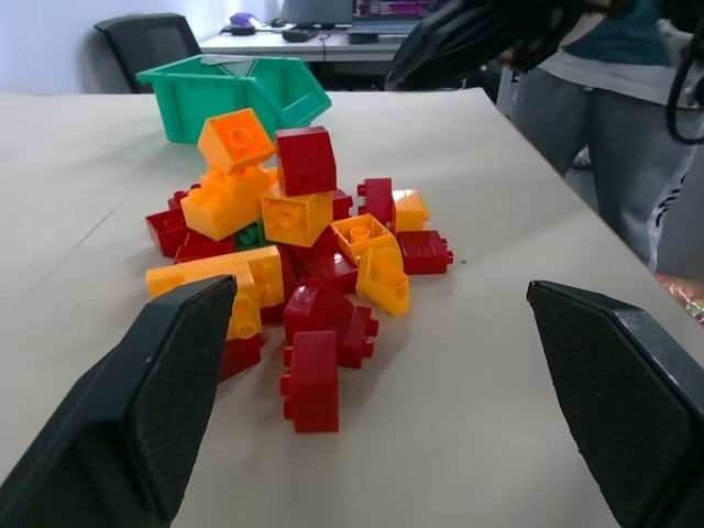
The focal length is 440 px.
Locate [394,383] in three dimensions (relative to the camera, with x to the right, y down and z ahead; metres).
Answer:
(0.022, 0.061, 0.223)

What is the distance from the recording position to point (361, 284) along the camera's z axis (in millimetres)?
254

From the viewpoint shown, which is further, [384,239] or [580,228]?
[580,228]

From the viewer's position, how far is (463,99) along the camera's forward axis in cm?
79.4

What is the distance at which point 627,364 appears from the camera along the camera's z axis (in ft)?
0.223

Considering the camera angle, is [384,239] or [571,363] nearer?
[571,363]

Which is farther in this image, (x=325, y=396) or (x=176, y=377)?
(x=325, y=396)

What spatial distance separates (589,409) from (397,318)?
18.6cm

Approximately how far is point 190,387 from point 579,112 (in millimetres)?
1003

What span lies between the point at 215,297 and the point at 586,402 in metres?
0.075

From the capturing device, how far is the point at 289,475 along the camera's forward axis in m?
0.183

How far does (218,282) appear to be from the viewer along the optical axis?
0.313ft

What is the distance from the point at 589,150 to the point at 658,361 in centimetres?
99.1

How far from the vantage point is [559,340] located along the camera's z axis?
89mm

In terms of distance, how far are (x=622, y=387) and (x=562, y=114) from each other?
965 millimetres

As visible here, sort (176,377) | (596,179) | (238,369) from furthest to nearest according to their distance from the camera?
(596,179)
(238,369)
(176,377)

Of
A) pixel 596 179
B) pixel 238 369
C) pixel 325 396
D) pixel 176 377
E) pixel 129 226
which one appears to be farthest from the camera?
pixel 596 179

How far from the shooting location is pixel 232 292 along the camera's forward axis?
0.102 metres

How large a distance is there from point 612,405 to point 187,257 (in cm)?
24.6

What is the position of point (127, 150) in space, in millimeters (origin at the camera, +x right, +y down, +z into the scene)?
(-267, -137, 510)

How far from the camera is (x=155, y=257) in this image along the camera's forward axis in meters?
0.311

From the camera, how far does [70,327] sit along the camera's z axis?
256 mm

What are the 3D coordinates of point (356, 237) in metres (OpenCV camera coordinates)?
(0.003, -0.018, 0.280)
